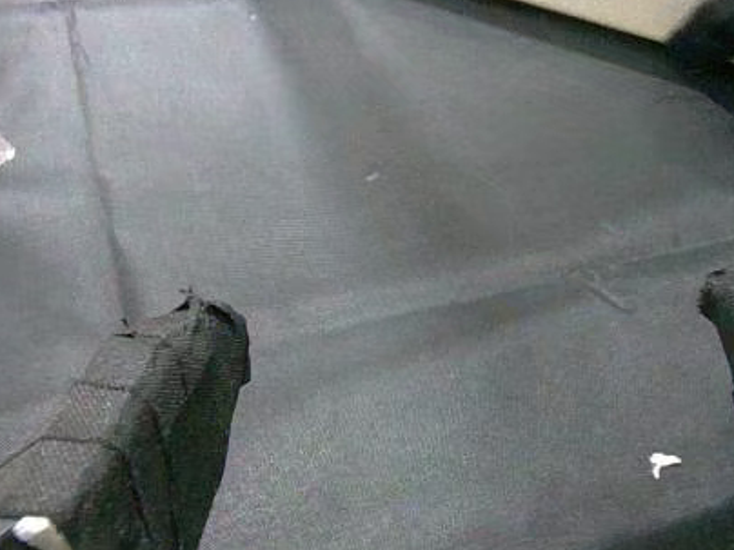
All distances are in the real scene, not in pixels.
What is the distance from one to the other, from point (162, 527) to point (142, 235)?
12.7cm

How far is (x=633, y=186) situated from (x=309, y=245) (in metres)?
0.098

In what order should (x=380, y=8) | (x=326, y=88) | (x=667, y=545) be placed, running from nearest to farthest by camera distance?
(x=667, y=545) < (x=326, y=88) < (x=380, y=8)

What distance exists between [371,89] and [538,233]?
0.083 meters

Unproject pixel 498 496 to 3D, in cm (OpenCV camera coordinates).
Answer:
(2.6, 4.3, 14.5)

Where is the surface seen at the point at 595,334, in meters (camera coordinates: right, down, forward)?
(0.054, 0.014, 0.173)

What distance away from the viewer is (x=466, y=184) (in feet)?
0.698

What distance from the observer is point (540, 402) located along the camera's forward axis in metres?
0.160

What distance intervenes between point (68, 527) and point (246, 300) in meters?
0.117

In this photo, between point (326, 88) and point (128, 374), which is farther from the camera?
point (326, 88)

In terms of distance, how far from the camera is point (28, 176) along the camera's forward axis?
8.25 inches

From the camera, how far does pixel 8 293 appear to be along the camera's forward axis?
7.09 inches

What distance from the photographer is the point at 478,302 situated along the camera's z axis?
0.180 metres

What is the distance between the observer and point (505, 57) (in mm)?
265

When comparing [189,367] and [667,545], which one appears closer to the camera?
[189,367]

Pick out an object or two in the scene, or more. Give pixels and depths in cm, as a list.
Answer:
- black woven cloth sheet (438, 304): 18.0 cm

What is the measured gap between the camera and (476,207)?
205 millimetres

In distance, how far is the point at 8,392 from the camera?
0.526ft
